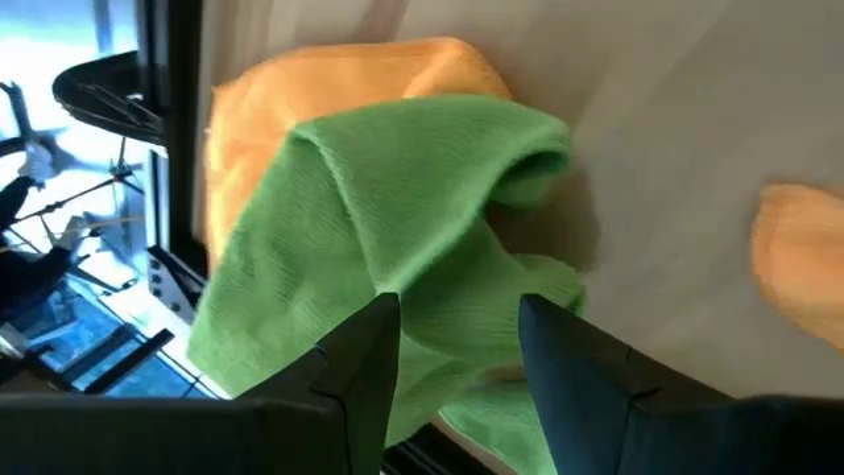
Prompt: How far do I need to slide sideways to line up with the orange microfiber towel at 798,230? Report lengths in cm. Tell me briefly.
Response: Estimate: 10.7cm right.

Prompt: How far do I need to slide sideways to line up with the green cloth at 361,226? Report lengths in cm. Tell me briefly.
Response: It comes to 3.1cm left.

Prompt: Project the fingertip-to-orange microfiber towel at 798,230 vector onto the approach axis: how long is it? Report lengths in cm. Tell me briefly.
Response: The orange microfiber towel at 798,230: 2.9cm.

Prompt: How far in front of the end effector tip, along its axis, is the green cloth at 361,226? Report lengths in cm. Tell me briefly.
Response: About 3.5cm.

